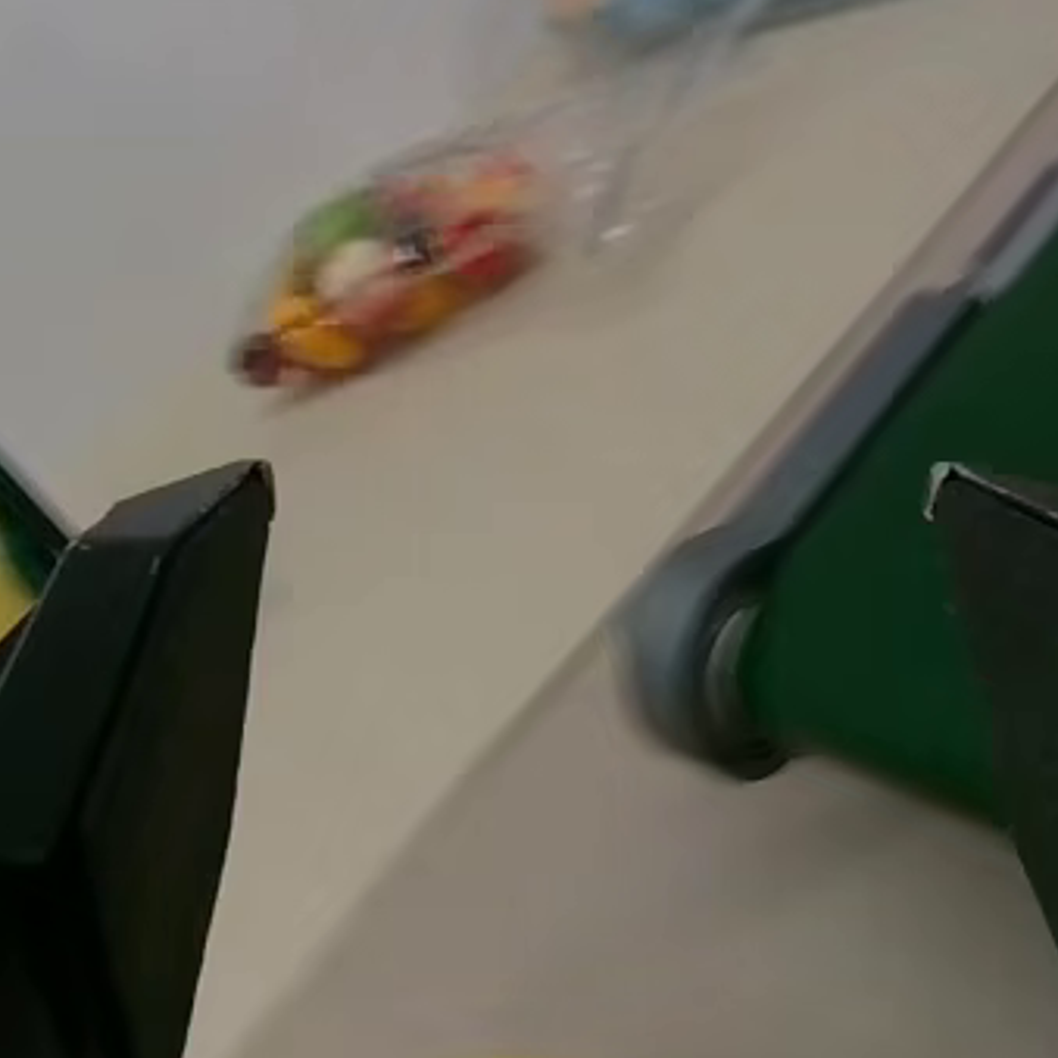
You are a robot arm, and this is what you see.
Q1. How long is the toy at (407, 251)?
A1. I'd say 16.0 centimetres.

